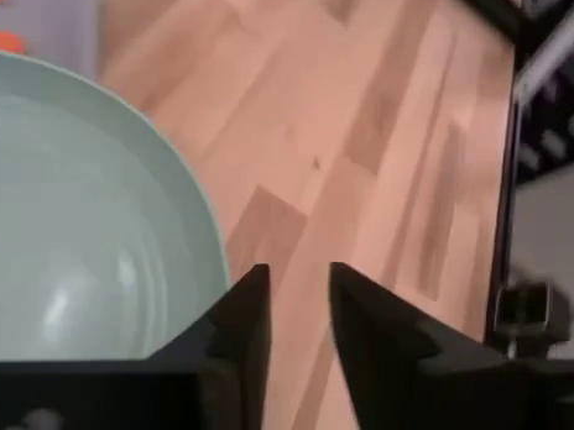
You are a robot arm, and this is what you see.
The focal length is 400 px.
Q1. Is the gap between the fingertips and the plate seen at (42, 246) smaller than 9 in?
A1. yes

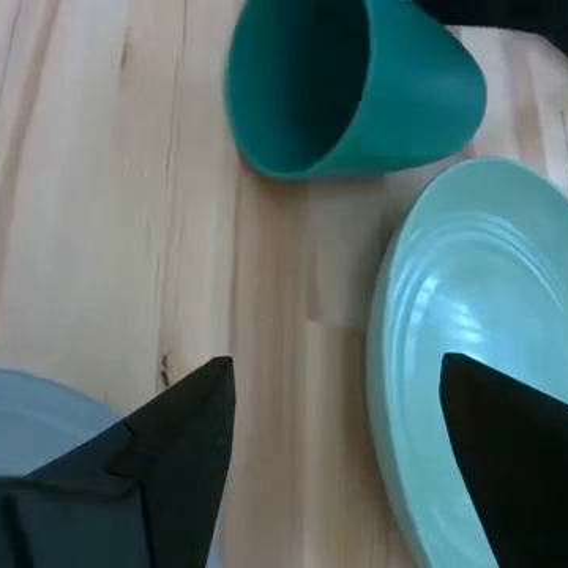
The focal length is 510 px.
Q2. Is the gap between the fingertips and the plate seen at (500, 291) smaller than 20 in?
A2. yes

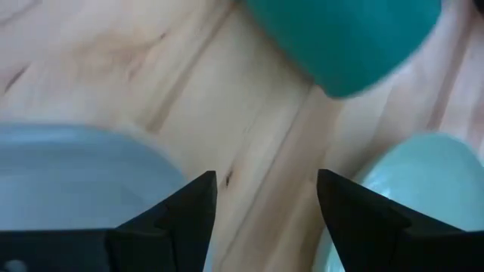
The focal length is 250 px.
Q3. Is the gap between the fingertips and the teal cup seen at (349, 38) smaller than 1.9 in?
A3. no

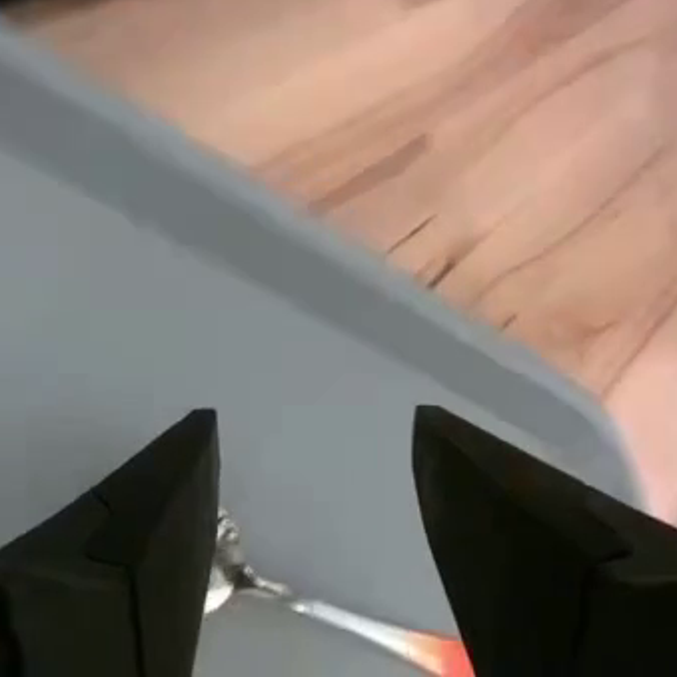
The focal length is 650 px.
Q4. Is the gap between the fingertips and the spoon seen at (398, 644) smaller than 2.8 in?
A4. no

